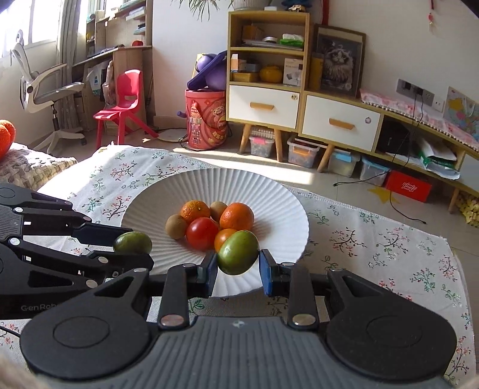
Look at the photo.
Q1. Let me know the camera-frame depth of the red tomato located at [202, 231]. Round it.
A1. approx. 23 centimetres

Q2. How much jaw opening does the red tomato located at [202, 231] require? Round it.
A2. approx. 3 centimetres

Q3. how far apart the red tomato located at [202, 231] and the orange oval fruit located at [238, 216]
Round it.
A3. approx. 4 centimetres

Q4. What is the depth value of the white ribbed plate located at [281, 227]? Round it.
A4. approx. 25 centimetres

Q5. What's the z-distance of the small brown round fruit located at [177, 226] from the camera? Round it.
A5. approx. 24 centimetres

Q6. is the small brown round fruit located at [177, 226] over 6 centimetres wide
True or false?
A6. false

